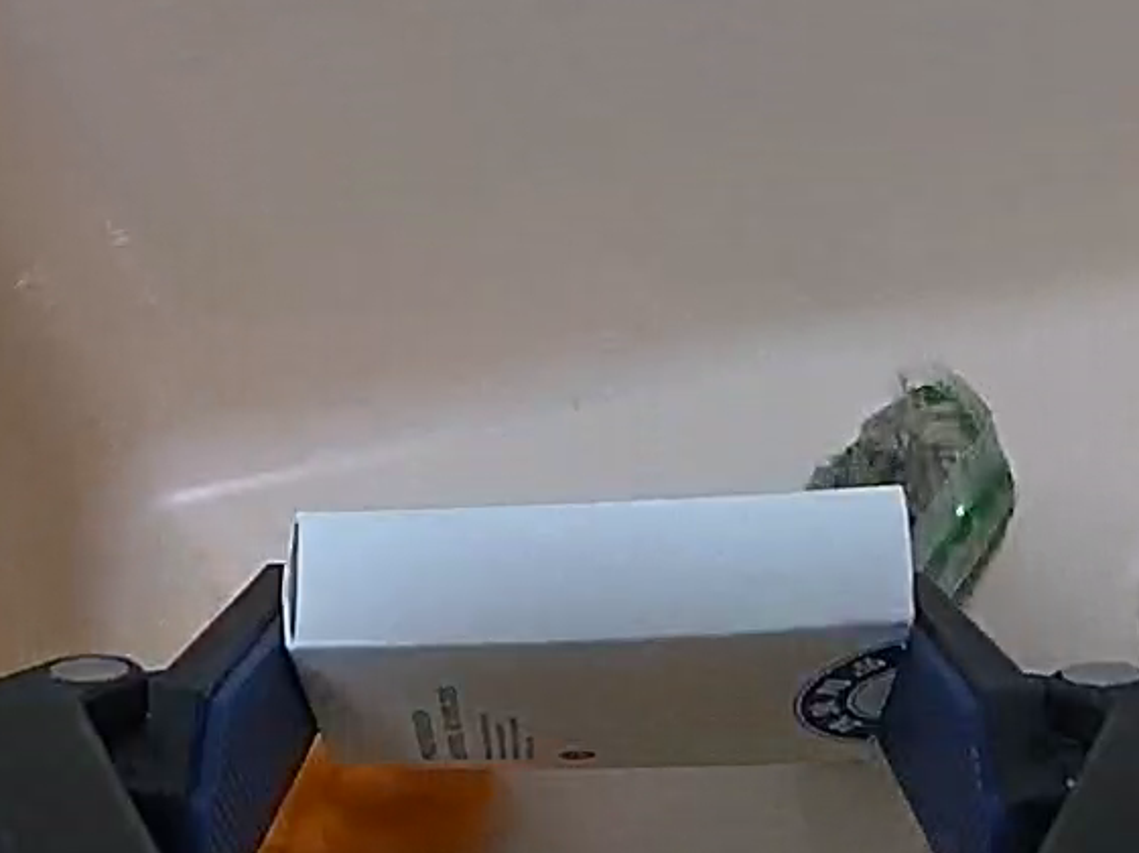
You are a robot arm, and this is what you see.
The distance of the white box at (595, 634) from the beige bin at (805, 55) is about 5.8 inches.
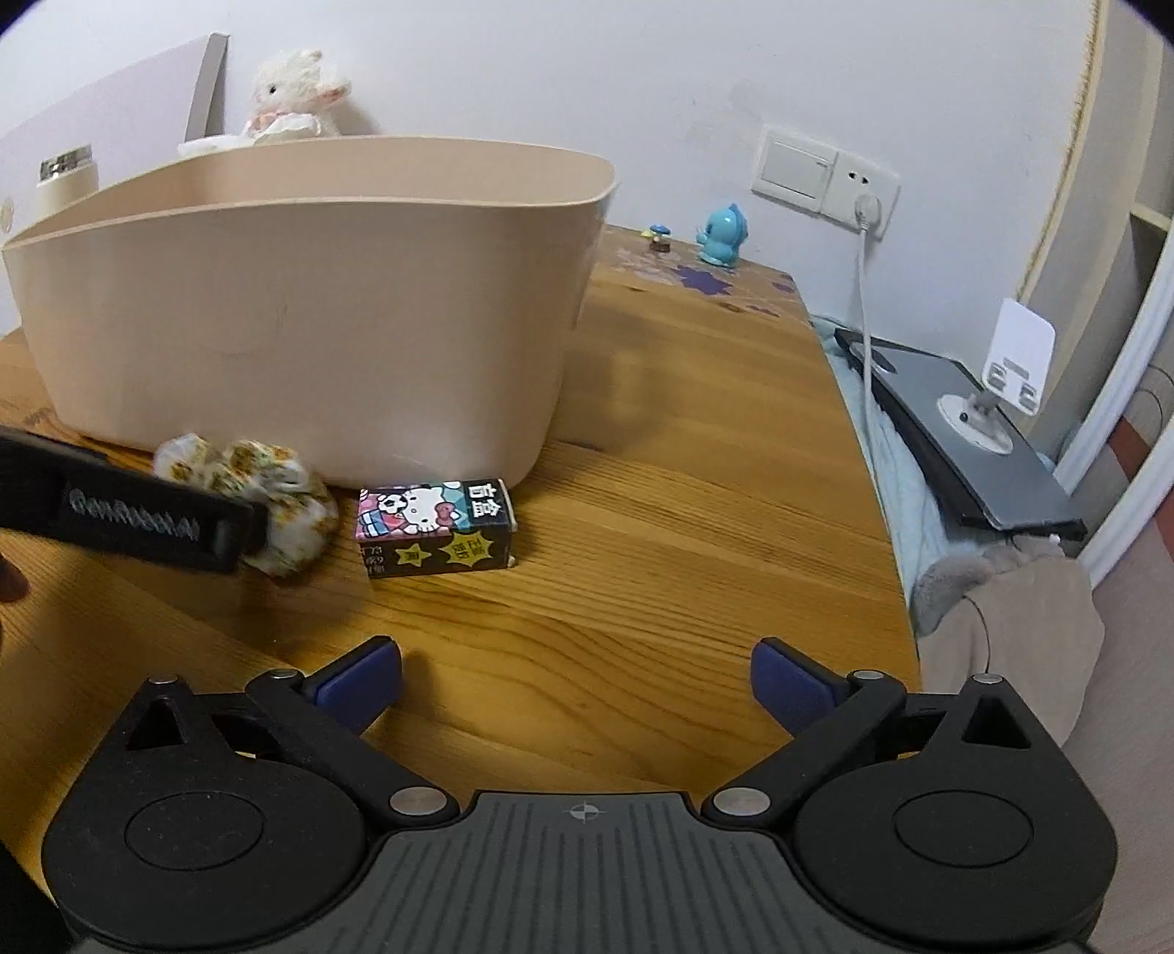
The distance of the round wooden table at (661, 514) from the small cartoon-printed box at (437, 536) is about 3.9 inches.
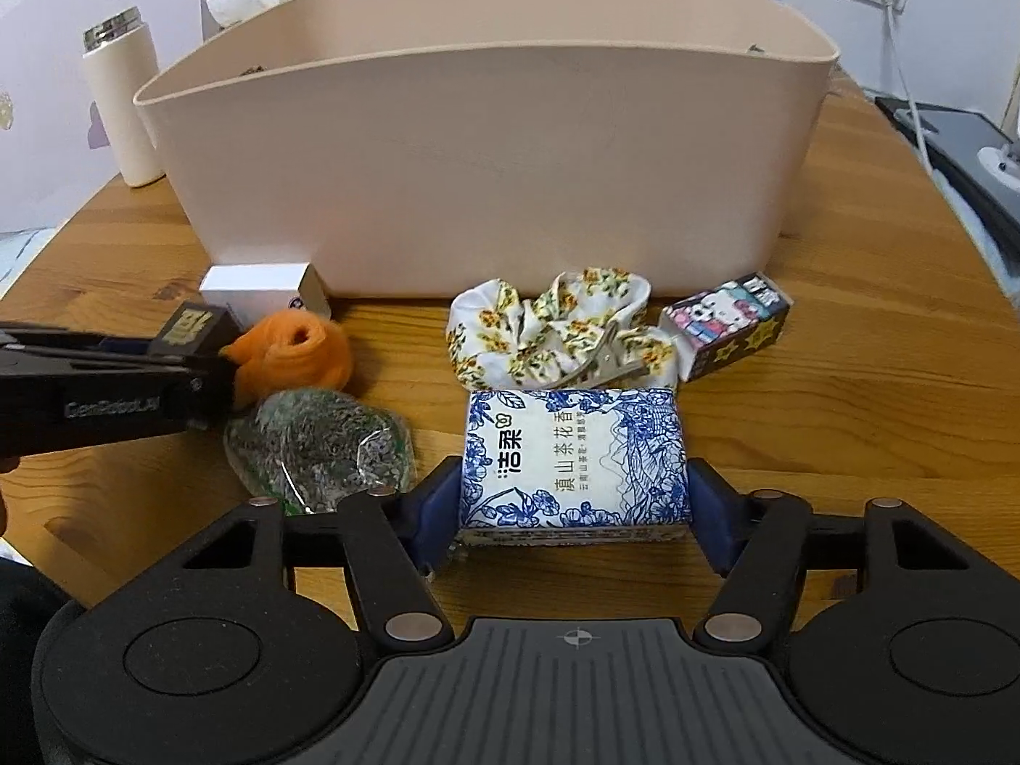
The distance of the blue-and-white tissue pack at (574, 459) from the small cartoon-printed box at (726, 325) is about 3.7 inches.
